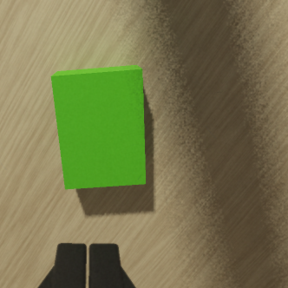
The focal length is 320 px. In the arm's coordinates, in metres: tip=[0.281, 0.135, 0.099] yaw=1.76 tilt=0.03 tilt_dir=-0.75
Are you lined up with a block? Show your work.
Block: at (101, 126)
Going straight down, the gripper lands at: (93, 148)
Gap right in the picture: about 0.004 m
Gap up in the picture: about 0.014 m
Picture right, in the arm's axes = (cos(yaw), sin(yaw)) = (cos(1.76), sin(1.76)) = (-0.188, 0.982)
Picture up, in the arm's axes = (-sin(yaw), cos(yaw)) = (-0.982, -0.188)
Move = gap right * picture right + gap up * picture up = 0.004 * (-0.188, 0.982) + 0.014 * (-0.982, -0.188) = (-0.014, 0.001) m
New position = tip + move = (0.281, 0.135) + (-0.014, 0.001) = (0.267, 0.136) m
Length of the move = sqrt((-0.014)^2 + 0.001^2) = 0.014 m
Lined up (within 0.02 m)? 0.014 < 0.02, so yes
